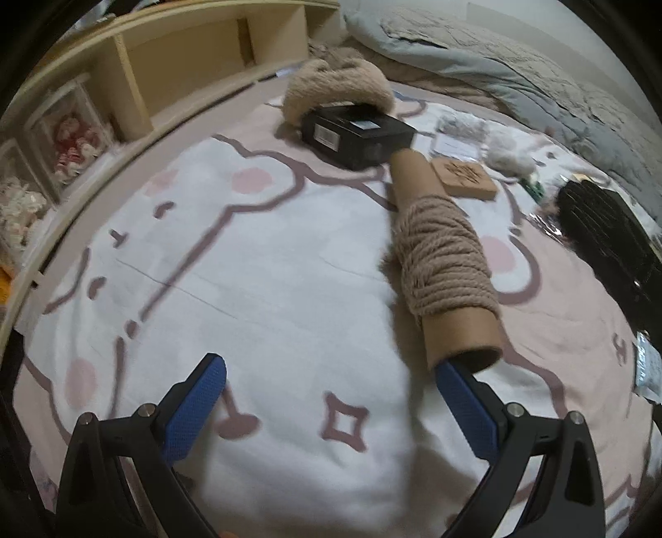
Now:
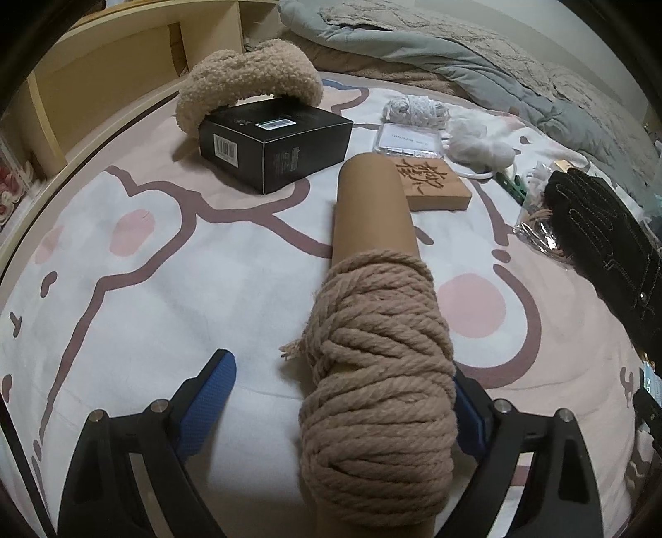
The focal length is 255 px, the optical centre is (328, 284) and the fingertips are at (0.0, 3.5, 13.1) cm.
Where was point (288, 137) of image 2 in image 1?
[378, 136]
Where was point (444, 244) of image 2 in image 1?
[476, 217]
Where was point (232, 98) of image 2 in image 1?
[333, 100]
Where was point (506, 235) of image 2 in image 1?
[519, 219]
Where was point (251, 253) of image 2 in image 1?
[350, 203]
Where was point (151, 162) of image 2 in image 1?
[254, 136]
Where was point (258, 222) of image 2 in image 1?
[354, 187]
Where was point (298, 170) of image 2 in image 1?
[379, 159]
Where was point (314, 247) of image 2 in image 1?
[388, 205]
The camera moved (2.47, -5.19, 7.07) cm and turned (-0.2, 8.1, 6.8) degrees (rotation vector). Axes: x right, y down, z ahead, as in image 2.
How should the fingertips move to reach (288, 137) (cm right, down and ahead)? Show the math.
In image 1: (378, 136)
Lens distortion: too large to triangulate
Depth ~ 15.0 cm
Right of the camera ~ -2.7 cm
Down from the camera ~ -9.9 cm
From the fingertips = (right, down, depth) - fingertips = (-2.7, -9.9, 15.0) - (0.0, 3.5, 13.1) = (-2.7, -13.4, 1.9) cm
Is that point where the fingertips would close? no
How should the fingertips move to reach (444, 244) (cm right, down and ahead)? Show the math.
In image 1: (476, 217)
Lens distortion: too large to triangulate
Depth ~ 15.5 cm
Right of the camera ~ 7.7 cm
Down from the camera ~ -2.6 cm
From the fingertips = (right, down, depth) - fingertips = (7.7, -2.6, 15.5) - (0.0, 3.5, 13.1) = (7.7, -6.1, 2.4) cm
Is that point where the fingertips would close? no
